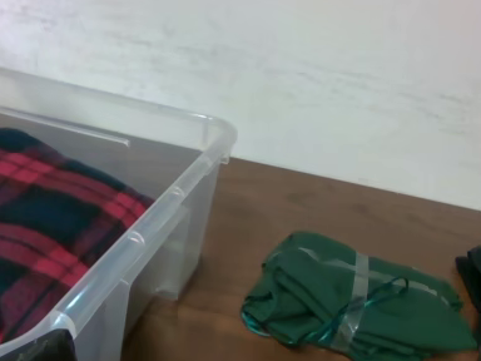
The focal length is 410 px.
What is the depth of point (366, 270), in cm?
35.7
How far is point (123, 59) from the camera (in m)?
0.572
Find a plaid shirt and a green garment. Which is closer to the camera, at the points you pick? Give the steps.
Plaid shirt: pixel (4, 217), depth ~ 23.7 cm
Green garment: pixel (301, 300), depth ~ 31.5 cm
Comparison: 23.7 < 31.5
Closer: plaid shirt
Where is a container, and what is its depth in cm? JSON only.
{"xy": [157, 144], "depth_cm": 35.6}
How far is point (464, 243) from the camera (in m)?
0.525
